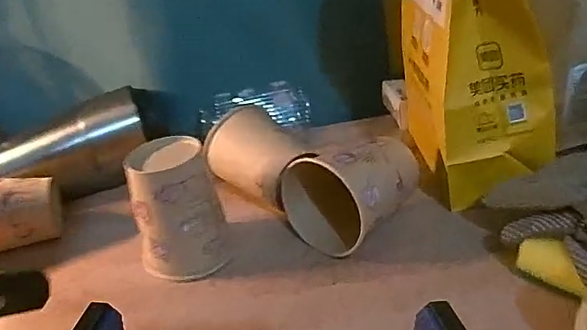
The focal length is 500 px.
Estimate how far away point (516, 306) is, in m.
0.271
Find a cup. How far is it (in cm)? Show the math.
Location: (179, 217)
Edges: (135, 218), (219, 200)
Size in pixels = √((219 - 135)² + (218 - 200)²) = 86 px
Physical size ≈ 6.0 cm
Depth = focal length · physical size / size in pixels = 500 · 6.0 / 86 = 34.9 cm
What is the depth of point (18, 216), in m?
0.375
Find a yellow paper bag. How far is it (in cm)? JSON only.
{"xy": [478, 83], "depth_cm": 32.2}
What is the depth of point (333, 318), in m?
0.295
